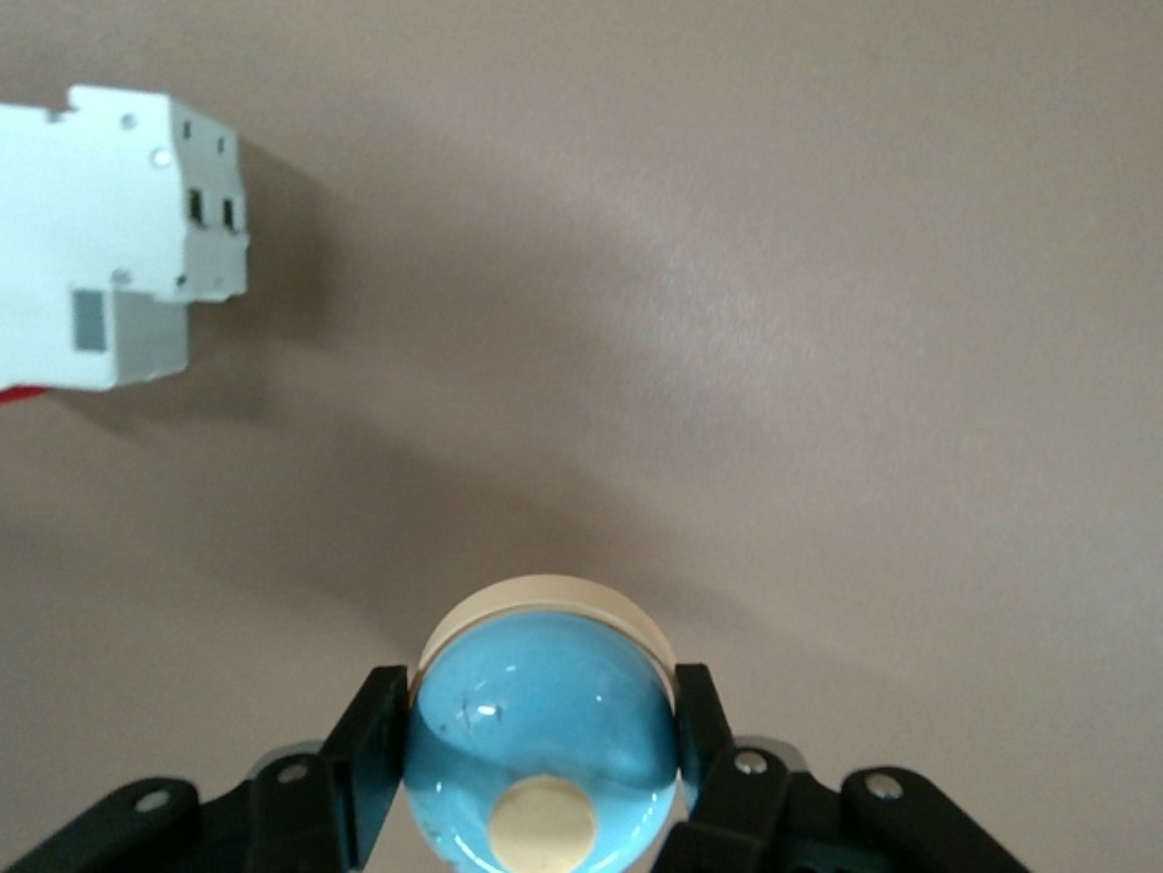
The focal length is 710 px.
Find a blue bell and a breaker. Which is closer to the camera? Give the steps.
Blue bell: at (542, 746), depth ≈ 13.3 cm
Breaker: at (120, 237), depth ≈ 15.8 cm
Compare the depths: 13.3 < 15.8
Closer: blue bell
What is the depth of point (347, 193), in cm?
19.0
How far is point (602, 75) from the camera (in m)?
0.188
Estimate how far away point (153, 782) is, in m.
0.106
